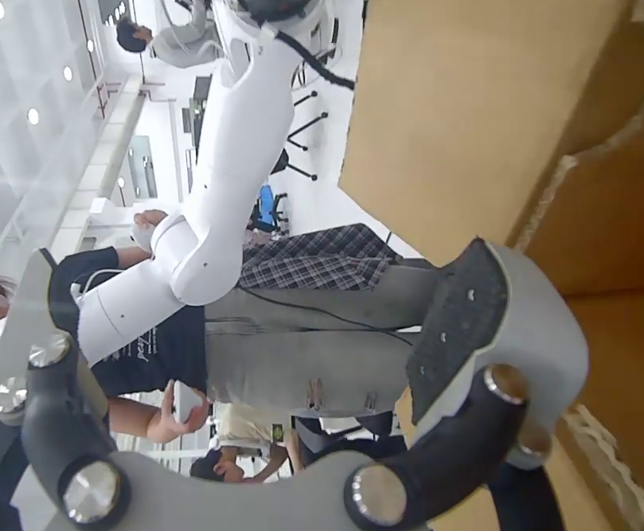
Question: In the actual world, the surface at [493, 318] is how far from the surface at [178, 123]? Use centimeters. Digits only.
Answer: 597.0

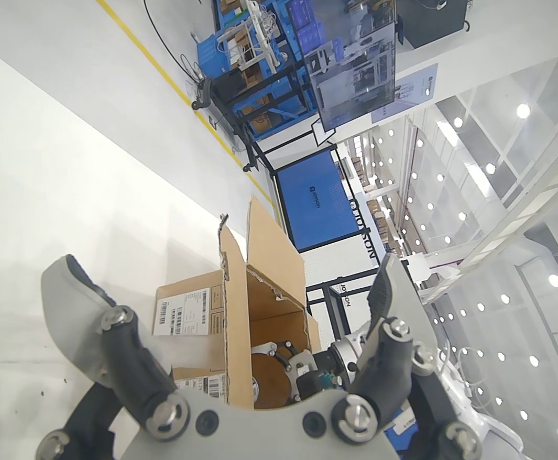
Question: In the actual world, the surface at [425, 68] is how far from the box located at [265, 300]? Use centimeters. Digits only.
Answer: 399.6

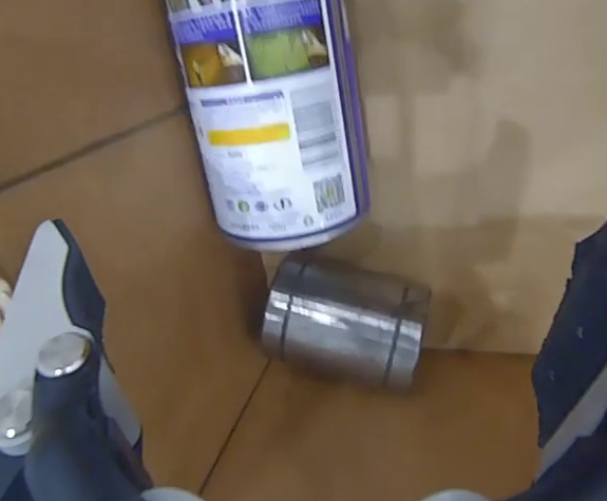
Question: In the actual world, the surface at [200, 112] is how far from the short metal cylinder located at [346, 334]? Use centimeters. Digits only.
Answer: 10.8

